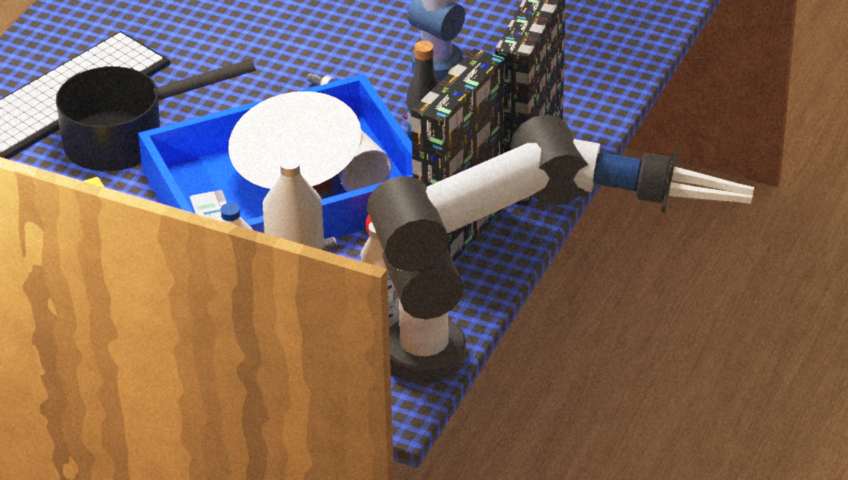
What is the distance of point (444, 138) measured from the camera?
12.940ft

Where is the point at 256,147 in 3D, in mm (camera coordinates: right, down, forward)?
(-274, -151, 4259)

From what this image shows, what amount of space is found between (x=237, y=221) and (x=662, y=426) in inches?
50.99

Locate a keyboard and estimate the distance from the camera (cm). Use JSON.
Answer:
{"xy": [38, 96], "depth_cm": 445.5}

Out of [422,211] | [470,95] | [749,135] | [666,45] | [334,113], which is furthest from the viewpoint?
[749,135]

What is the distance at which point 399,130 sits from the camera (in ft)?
14.01

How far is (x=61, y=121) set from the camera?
169.42 inches

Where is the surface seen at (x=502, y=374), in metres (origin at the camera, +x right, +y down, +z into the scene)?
(0.153, 0.263, 5.082)

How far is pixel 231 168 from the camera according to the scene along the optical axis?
169.92 inches

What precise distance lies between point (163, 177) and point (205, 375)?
573 millimetres

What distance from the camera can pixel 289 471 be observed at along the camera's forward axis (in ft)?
12.31

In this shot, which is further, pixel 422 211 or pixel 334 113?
pixel 334 113

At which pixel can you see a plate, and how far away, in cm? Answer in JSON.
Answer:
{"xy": [296, 134], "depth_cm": 426.9}

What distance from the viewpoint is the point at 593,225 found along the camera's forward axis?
5.43m

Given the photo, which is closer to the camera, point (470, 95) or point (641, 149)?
point (470, 95)

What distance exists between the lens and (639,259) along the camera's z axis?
5343 mm

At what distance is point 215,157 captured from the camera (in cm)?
433.9

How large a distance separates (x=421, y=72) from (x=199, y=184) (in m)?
0.42

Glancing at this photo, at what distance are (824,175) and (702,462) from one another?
0.92m
